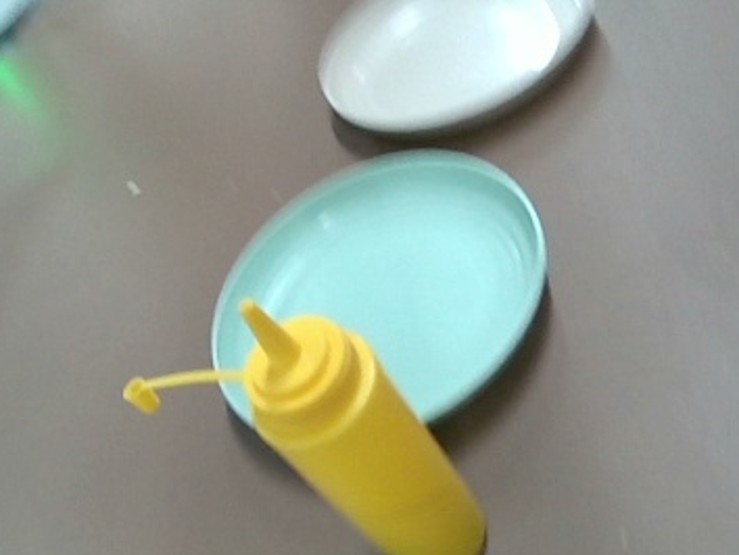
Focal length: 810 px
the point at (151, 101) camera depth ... 29.6 inches
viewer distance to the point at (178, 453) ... 18.2 inches
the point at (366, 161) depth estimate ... 22.1 inches
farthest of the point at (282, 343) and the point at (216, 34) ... the point at (216, 34)
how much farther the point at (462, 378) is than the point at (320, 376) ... 6.0 inches
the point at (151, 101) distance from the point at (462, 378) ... 18.9 inches
